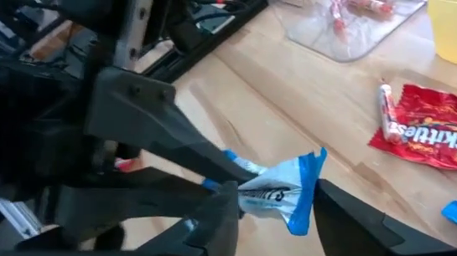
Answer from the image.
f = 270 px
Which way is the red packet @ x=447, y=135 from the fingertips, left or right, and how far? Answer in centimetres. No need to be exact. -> Right: 14 centimetres.
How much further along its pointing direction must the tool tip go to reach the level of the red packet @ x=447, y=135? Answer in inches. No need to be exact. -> 4 inches.
